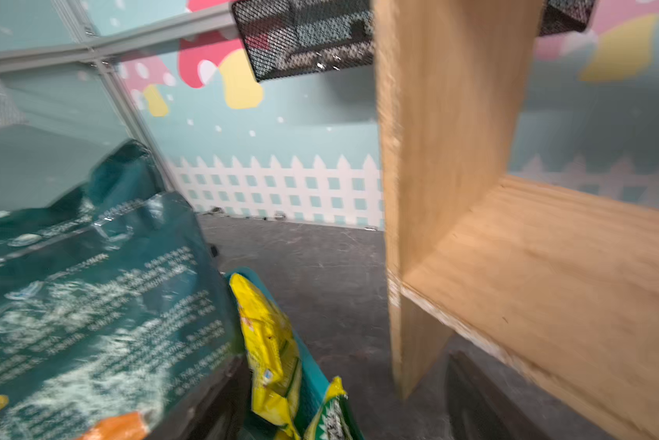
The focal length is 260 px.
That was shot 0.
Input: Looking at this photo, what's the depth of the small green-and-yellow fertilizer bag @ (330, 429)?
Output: 195 millimeters
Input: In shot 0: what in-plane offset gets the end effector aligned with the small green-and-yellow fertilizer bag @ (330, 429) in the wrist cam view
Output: left: 11 millimeters, down: 126 millimeters
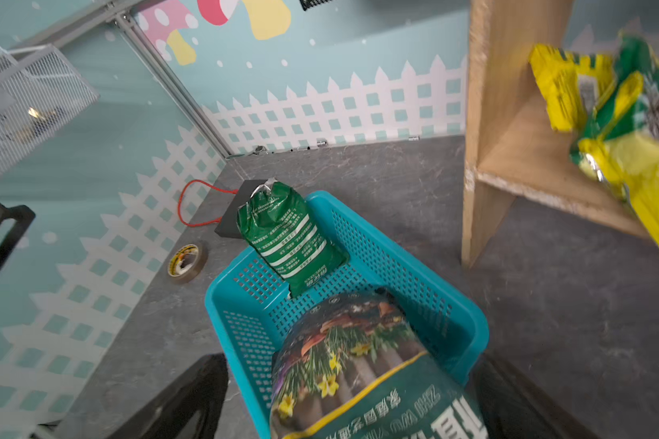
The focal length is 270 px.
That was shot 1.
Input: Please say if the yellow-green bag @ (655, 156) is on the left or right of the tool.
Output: right
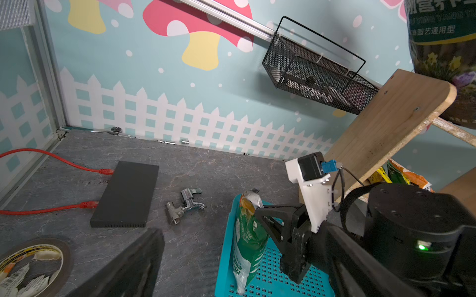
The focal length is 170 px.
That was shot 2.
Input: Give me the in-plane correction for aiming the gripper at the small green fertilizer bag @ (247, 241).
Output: right: 13 millimeters, down: 184 millimeters
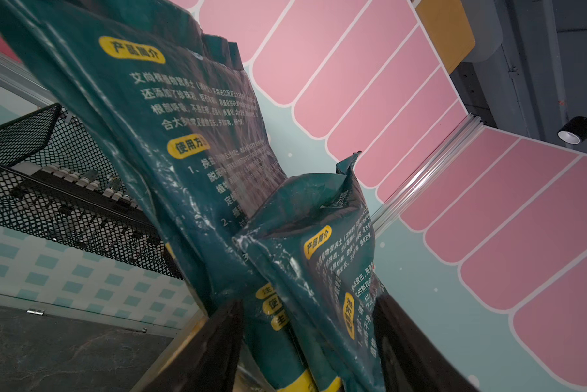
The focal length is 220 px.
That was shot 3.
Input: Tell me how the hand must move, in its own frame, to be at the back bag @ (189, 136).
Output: left: 65 millimeters, up: 59 millimeters, forward: 55 millimeters
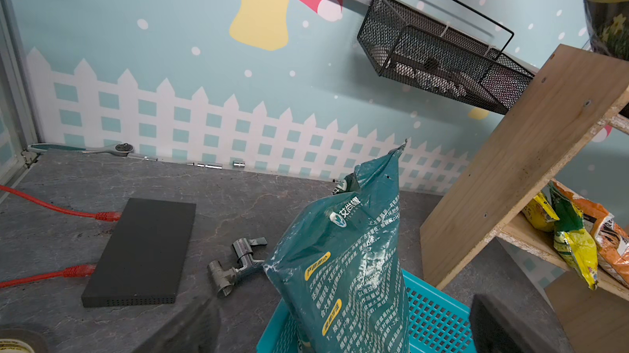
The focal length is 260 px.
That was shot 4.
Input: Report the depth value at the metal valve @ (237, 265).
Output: 449 millimeters
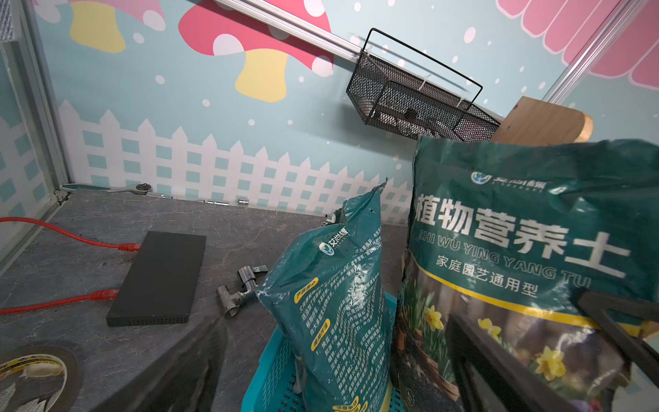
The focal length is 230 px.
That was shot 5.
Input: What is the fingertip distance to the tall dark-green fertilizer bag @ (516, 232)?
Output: 216 millimeters
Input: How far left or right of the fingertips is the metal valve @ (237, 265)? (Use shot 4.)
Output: left: 174 millimeters
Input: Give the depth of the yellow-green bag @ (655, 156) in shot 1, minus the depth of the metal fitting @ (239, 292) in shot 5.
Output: -250 millimeters
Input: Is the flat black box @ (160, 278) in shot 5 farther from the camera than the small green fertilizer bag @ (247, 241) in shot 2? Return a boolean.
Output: true
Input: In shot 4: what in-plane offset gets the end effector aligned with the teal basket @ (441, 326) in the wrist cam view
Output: right: 170 millimeters, down: 337 millimeters
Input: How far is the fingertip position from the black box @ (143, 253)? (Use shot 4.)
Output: 410 millimeters
